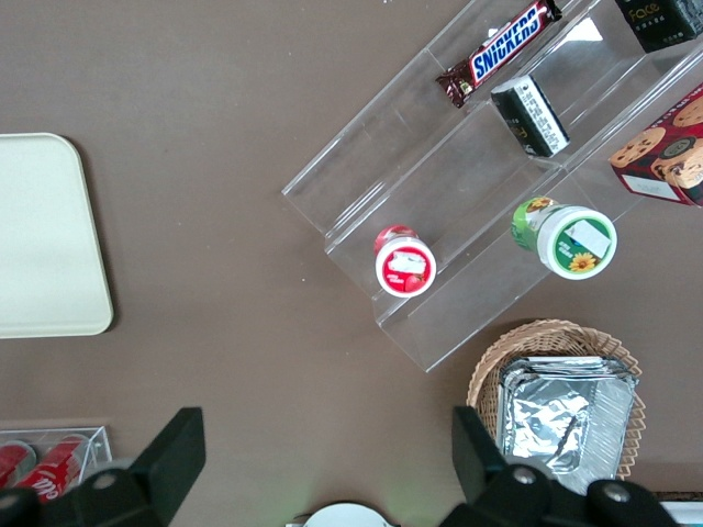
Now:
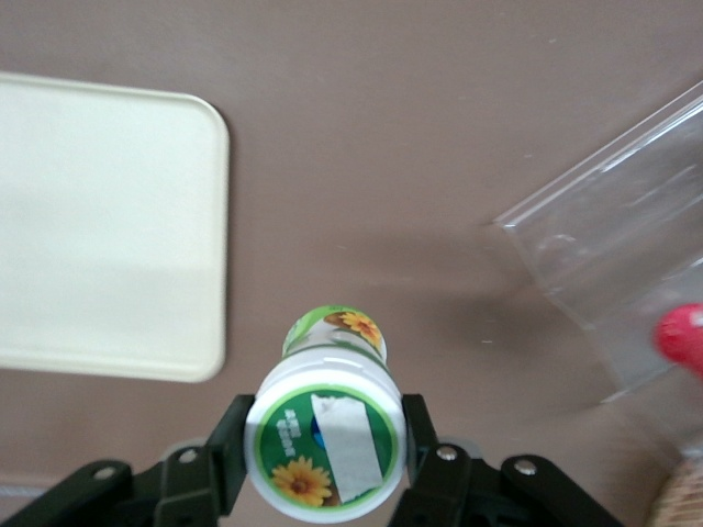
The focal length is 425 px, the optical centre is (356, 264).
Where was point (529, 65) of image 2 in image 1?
[278, 71]
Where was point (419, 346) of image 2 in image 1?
[254, 289]
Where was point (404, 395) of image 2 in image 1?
on the gripper
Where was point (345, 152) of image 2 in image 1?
[164, 155]
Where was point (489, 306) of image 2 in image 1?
[298, 252]
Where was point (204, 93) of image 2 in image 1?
[56, 129]
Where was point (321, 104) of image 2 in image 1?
[139, 124]
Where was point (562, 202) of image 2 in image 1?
[330, 167]
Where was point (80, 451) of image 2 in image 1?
[32, 400]
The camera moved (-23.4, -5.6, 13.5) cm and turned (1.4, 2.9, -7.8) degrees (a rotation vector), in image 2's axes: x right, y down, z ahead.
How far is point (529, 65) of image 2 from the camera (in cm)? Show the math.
Same point in image 1: (278, 71)
Lens distortion: small
Corrected for the turn = (278, 71) rotated by (-1.4, -2.9, 7.8) degrees = (283, 72)
Shift in x = 283 - 529 = -246 px
Pixels from centre = 283 - 356 = -73 px
Depth = (focal length * move right - pixels from centre * move ahead) / shift = (425 * (-23.4) - (-73) * 13.5) / (-246) = (-9945 - (-985.5)) / (-246) = -8959.5 / (-246) = 36.4 cm
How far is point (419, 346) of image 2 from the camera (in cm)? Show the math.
Same point in image 1: (254, 289)
Lens distortion: small
Corrected for the turn = (254, 289) rotated by (-1.4, -2.9, 7.8) degrees = (228, 284)
Shift in x = 228 - 419 = -191 px
Pixels from centre = 228 - 356 = -128 px
Depth = (focal length * move right - pixels from centre * move ahead) / shift = (425 * (-23.4) - (-128) * 13.5) / (-191) = (-9945 - (-1728)) / (-191) = -8217 / (-191) = 43.0 cm
